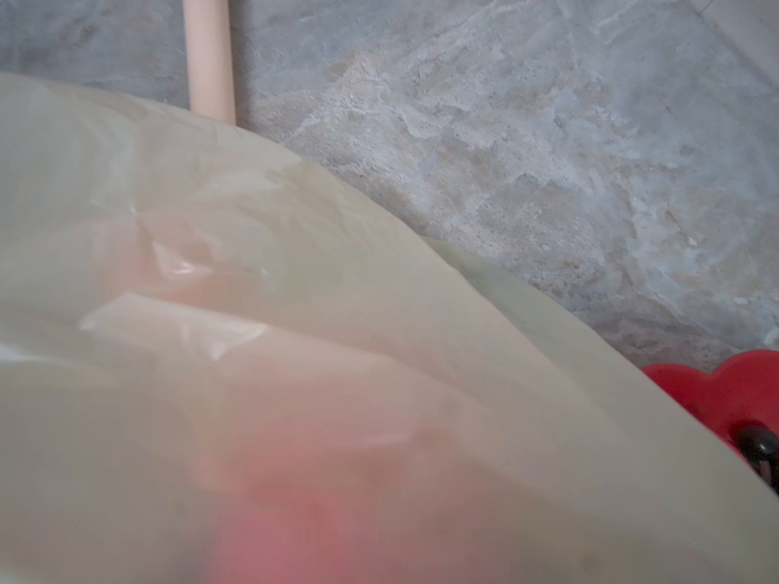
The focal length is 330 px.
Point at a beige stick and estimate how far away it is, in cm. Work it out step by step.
Pixel: (209, 41)
Opposite edges: (187, 63), (231, 60)
Apparent span = √((231 − 187)² + (63 − 60)²) = 44 px
Actual span ≈ 3.2 cm
Depth = focal length × actual span ÷ apparent span = 330 × 3.2 ÷ 44 = 24.0 cm
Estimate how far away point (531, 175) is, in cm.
26.7
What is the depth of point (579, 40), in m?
0.297
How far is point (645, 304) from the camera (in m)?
0.248
